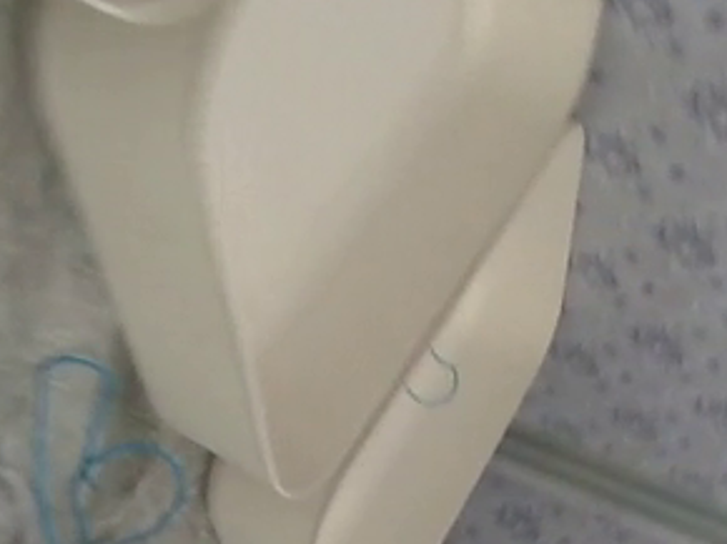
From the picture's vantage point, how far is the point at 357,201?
55.2cm

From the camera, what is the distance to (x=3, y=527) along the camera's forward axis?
1.232 feet

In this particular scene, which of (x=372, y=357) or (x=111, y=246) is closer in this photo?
(x=111, y=246)

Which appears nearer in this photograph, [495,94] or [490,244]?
[490,244]

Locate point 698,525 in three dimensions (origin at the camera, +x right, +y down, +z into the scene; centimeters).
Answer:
(31.5, 23.6, 89.1)

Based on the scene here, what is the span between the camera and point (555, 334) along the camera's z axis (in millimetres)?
844

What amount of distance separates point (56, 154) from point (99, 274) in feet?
0.189

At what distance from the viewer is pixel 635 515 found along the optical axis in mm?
912

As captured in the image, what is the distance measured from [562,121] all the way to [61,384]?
1.186ft

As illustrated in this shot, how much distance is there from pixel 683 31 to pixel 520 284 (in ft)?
0.847

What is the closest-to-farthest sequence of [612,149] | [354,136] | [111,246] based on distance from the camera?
[111,246] → [354,136] → [612,149]

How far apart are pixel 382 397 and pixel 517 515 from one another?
501 millimetres

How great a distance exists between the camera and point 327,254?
1.750ft

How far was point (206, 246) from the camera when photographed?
0.305 meters

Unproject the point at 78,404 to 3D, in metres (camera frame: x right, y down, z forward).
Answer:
(-0.114, 0.054, 0.395)

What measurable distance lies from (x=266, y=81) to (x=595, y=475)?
622 millimetres

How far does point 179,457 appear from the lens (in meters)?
0.482

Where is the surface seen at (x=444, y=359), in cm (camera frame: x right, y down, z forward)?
(6.7, 7.2, 80.1)

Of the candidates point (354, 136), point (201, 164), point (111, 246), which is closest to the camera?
point (201, 164)

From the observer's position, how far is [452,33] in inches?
23.89

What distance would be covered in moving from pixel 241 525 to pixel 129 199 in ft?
0.788

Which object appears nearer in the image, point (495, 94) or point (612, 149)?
point (495, 94)

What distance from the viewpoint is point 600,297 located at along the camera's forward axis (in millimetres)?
782
